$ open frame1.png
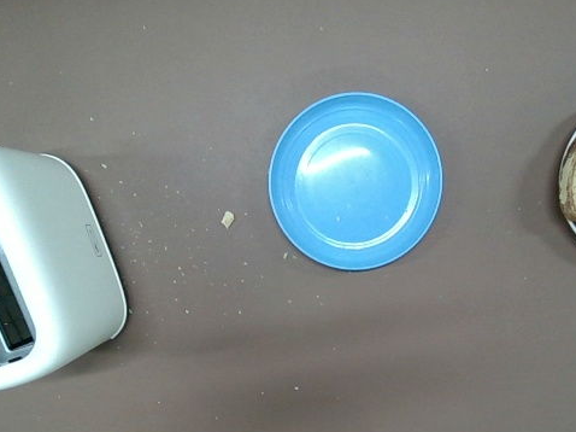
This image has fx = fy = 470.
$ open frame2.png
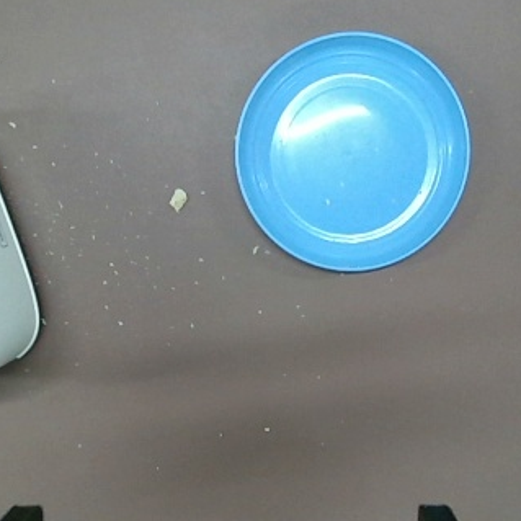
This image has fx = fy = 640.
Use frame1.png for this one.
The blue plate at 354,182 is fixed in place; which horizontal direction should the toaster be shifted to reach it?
right
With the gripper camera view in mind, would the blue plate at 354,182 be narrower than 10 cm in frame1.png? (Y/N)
N
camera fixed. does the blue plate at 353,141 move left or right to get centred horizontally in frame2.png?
left
